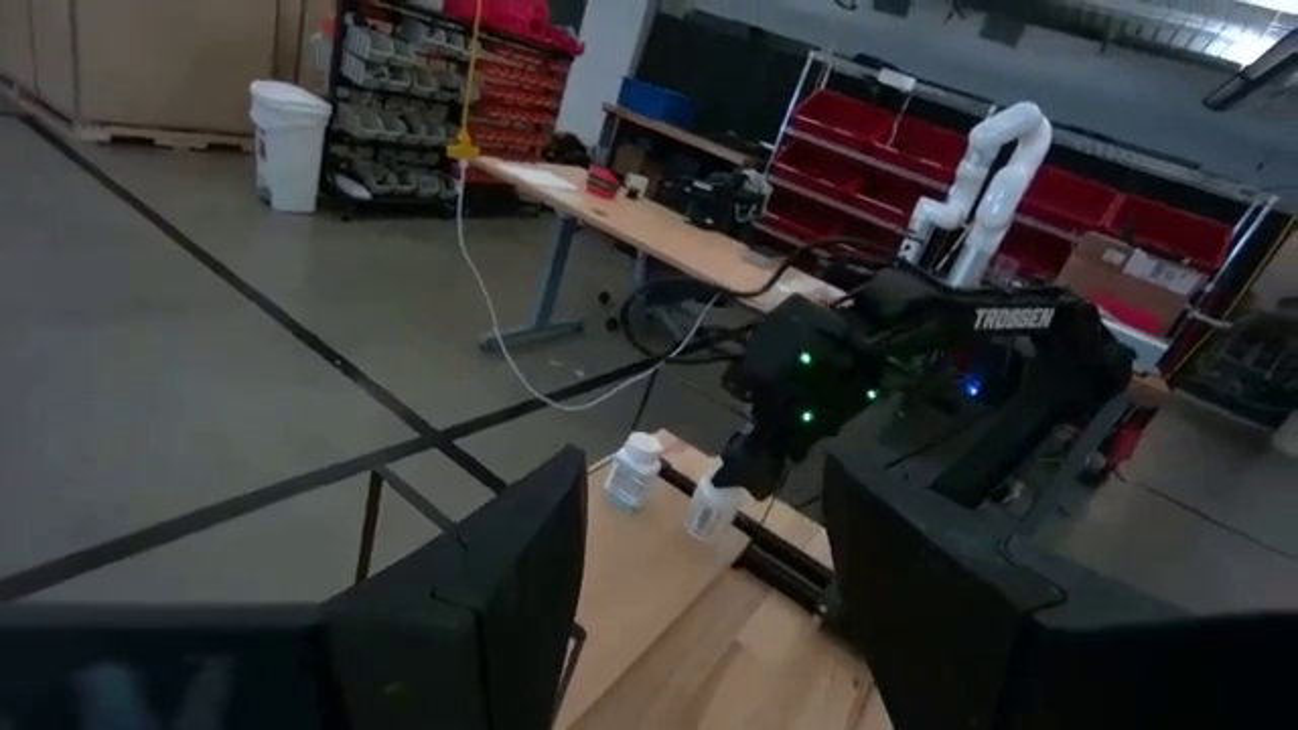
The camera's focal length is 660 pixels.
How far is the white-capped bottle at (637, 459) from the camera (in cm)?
76.6
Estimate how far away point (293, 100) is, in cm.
349.0
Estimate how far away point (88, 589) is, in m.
1.396
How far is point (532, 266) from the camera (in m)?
4.286
